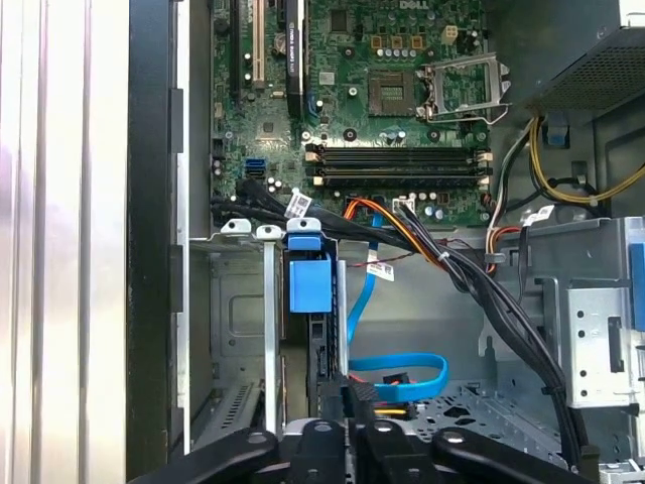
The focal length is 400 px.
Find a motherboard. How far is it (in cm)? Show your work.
Location: (346, 100)
Endpoints: (213, 112), (486, 114)
Size in pixels = √((486 - 213)² + (114 - 112)²) = 273 px
Actual size ≈ 23.7 cm
Depth = focal length · actual size / size in pixels = 400 · 23.7 / 273 = 34.7 cm
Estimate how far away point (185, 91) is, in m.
0.19
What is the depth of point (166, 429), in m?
0.18
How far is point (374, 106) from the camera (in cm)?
35.1
